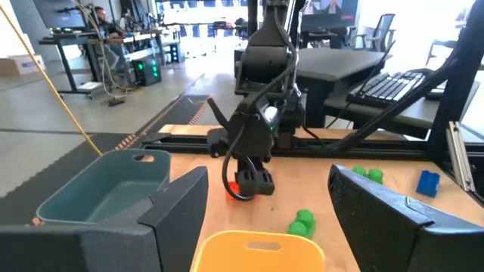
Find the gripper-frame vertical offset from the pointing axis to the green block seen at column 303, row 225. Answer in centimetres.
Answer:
It's 20 centimetres down in the gripper's frame.
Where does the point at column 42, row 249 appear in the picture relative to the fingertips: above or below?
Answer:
In the picture, the point at column 42, row 249 is below the fingertips.
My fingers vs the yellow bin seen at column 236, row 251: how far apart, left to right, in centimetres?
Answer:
2 centimetres left, approximately.
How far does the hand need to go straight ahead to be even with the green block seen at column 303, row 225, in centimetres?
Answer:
22 centimetres forward.
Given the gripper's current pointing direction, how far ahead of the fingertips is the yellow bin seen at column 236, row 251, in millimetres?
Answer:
About 154 millimetres.
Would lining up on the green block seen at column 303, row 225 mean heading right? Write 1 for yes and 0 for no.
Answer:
1
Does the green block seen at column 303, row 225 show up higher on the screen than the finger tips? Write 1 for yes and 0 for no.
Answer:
0.
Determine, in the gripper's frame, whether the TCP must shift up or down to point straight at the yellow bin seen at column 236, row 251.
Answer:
Move the gripper down.
